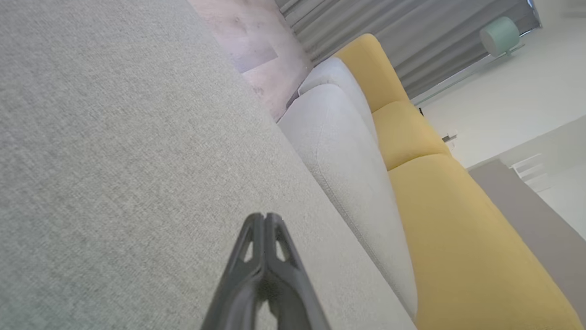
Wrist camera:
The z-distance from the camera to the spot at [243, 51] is 1680mm.
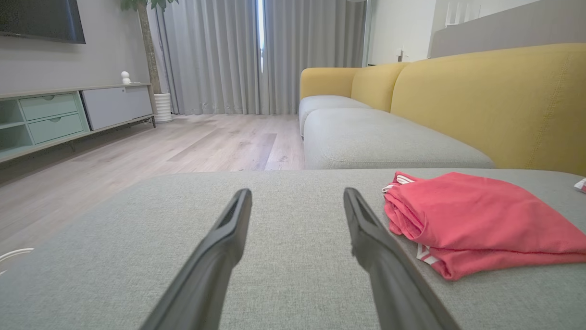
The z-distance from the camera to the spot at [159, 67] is 3433mm.
